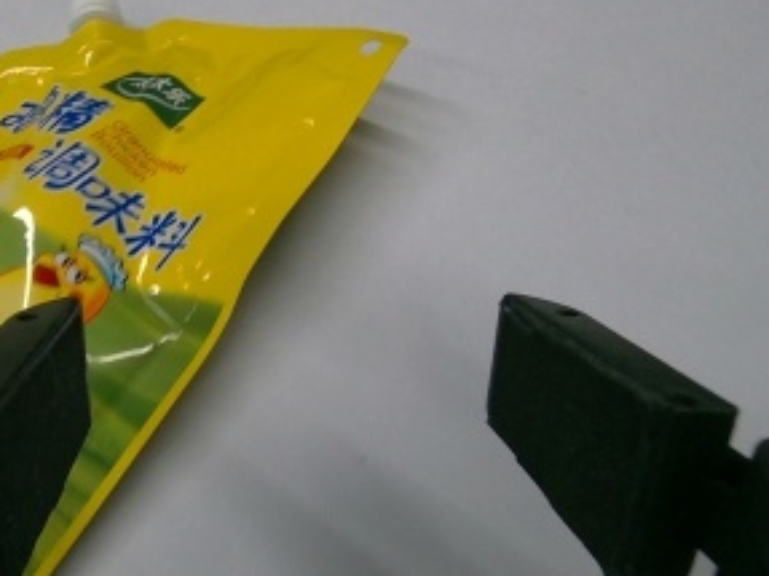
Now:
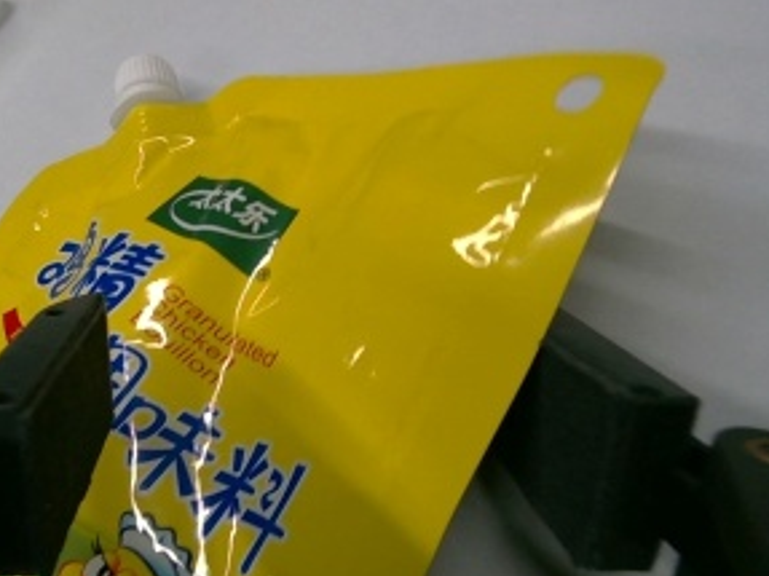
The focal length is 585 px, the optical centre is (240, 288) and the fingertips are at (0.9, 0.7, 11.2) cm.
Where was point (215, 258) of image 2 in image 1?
[148, 113]
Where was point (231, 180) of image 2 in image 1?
[161, 74]
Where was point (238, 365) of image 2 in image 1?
[158, 174]
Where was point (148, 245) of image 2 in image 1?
[101, 99]
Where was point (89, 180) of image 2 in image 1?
[48, 63]
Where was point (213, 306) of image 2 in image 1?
[145, 139]
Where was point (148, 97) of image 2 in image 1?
[100, 15]
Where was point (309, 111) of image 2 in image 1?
[217, 44]
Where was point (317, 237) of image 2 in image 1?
[216, 112]
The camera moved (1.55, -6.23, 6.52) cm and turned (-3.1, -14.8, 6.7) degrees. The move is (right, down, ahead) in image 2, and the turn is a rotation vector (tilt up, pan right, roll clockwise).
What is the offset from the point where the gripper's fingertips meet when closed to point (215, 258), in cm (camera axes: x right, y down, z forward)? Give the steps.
Same point in image 1: (148, 113)
Lens distortion: small
Corrected for the turn = (148, 113) rotated by (3.1, 14.8, -6.7) degrees = (278, 83)
Parallax in y = 83 - 258 = -175 px
Pixels from centre = 83 - 288 = -205 px
Depth = (focal length · move down - pixels from centre · move ahead) / parallax = (585 · (-6.23) - (-205) · 6.52) / (-175) = (-3644.55 - (-1336.6)) / (-175) = -2307.95 / (-175) = 13.2 cm
Right of the camera = (x - centre x) · depth / focal length = (215 - 240) · 13.2 / 585 = -0.6 cm
Down from the camera = (y - centre y) · depth / focal length = (258 - 288) · 13.2 / 585 = -0.7 cm
Offset = (right, down, depth) - fingertips = (-0.6, -0.7, 13.2) - (0.9, 0.7, 11.2) = (-1.5, -1.4, 2.0) cm
Between the fingers? no
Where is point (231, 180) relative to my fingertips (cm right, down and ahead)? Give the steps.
Same point in image 1: (161, 74)
Lens distortion: small
Corrected for the turn = (161, 74) rotated by (3.1, 14.8, -6.7) degrees = (286, 41)
Parallax in y = 41 - 180 = -139 px
Pixels from centre = 41 - 288 = -247 px
Depth = (focal length · move down - pixels from centre · move ahead) / parallax = (585 · (-6.23) - (-247) · 6.52) / (-139) = (-3644.55 - (-1610.44)) / (-139) = -2034.11 / (-139) = 14.6 cm
Right of the camera = (x - centre x) · depth / focal length = (231 - 240) · 14.6 / 585 = -0.2 cm
Down from the camera = (y - centre y) · depth / focal length = (180 - 288) · 14.6 / 585 = -2.7 cm
Offset = (right, down, depth) - fingertips = (-0.2, -2.7, 14.6) - (0.9, 0.7, 11.2) = (-1.1, -3.4, 3.4) cm
Between the fingers? no
